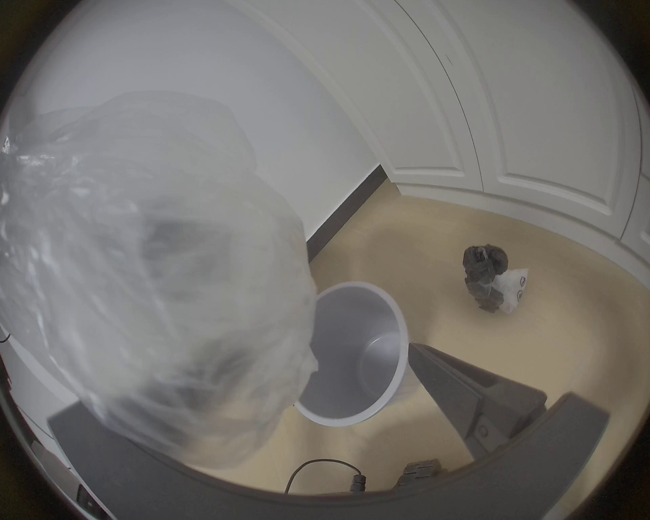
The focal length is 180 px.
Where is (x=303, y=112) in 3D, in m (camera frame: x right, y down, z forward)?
(-0.099, -0.653, 0.628)

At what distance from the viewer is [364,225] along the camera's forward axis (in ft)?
2.617

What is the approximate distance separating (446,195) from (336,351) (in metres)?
0.610

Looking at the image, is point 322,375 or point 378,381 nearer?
point 322,375

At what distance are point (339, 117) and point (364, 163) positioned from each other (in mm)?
263

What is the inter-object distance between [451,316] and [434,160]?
1.448ft

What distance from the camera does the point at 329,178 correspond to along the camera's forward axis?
0.801 meters

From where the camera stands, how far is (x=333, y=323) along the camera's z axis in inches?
14.50

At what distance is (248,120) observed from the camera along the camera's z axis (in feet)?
1.841

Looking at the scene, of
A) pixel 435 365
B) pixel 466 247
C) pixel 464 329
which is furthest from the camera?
pixel 466 247

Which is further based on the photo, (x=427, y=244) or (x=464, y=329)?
(x=427, y=244)

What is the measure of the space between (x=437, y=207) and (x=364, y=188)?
426 mm

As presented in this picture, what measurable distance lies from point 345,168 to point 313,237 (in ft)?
1.261

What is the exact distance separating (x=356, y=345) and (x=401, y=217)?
52.1 centimetres

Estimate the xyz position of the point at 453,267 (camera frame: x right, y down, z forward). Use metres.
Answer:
(0.352, 0.018, 0.419)

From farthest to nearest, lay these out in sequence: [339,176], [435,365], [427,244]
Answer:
[339,176] > [427,244] > [435,365]

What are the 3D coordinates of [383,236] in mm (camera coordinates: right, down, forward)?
(231, -95, 675)

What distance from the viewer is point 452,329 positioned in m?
0.337

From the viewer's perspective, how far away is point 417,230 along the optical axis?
57.7 cm

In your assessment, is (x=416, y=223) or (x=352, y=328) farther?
(x=416, y=223)

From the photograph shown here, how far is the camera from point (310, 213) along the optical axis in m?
0.830

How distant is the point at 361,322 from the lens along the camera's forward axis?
38.6cm

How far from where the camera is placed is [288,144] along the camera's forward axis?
2.186ft
